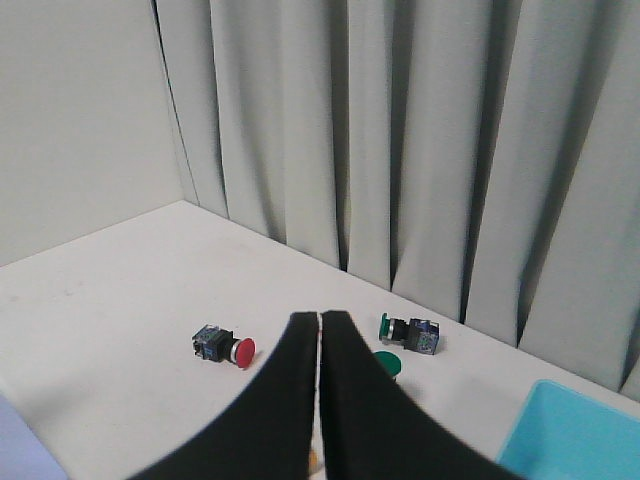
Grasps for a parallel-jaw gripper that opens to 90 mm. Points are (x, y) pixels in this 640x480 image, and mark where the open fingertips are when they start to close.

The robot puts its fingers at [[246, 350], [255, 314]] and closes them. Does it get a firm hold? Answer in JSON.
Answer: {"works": false, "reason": "misses"}

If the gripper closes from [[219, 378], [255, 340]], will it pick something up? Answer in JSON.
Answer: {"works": true}

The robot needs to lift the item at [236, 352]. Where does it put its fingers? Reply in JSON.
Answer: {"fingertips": [[190, 355], [258, 353]]}

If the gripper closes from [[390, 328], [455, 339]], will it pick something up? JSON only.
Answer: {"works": false, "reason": "blocked"}

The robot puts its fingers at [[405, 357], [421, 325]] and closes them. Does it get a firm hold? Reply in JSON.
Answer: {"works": true}

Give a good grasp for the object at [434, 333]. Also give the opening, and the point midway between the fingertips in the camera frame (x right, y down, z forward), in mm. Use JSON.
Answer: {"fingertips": [[375, 337], [441, 349]], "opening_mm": 88, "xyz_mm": [124, 156, 669]}

